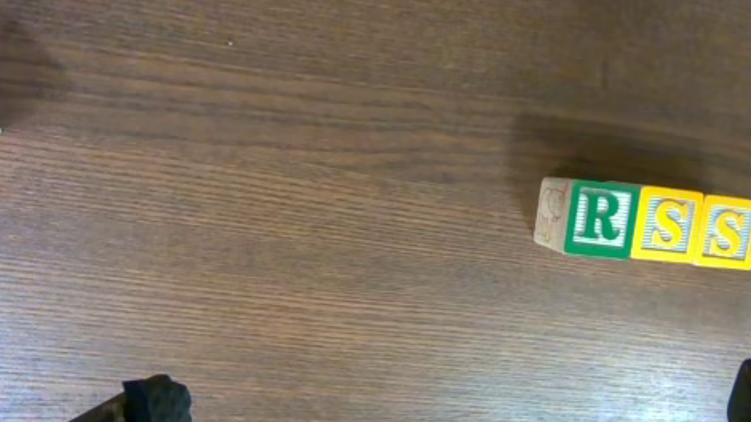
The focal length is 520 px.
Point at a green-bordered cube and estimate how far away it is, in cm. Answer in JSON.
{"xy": [587, 216], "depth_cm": 20.5}
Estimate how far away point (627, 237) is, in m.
0.21
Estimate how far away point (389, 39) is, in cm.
21.1
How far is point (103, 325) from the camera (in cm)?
20.2
